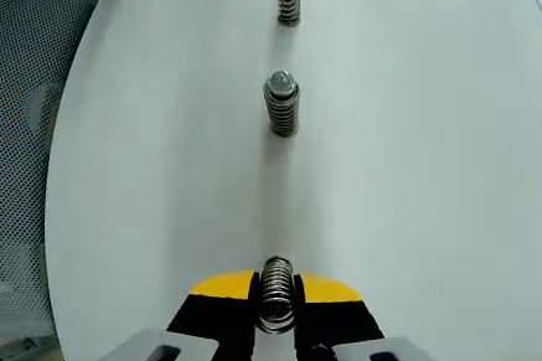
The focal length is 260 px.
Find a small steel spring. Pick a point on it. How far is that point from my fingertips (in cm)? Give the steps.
Where the fingertips would meet: pixel (277, 269), depth ≈ 12.5 cm
Small steel spring: pixel (280, 91), depth ≈ 10.3 cm
Ahead = object depth - fingertip depth = 10.3 - 12.5 = -2.2 cm
Right of the fingertips ≈ 0.0 cm
Down from the fingertips ≈ -8.5 cm
Distance = √(ahead² + right² + down²) = √((-2.2)² + 0.0² + (-8.5)²) = 8.8 cm
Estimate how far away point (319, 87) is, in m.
0.165
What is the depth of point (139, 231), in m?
0.153
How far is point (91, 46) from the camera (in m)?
0.190
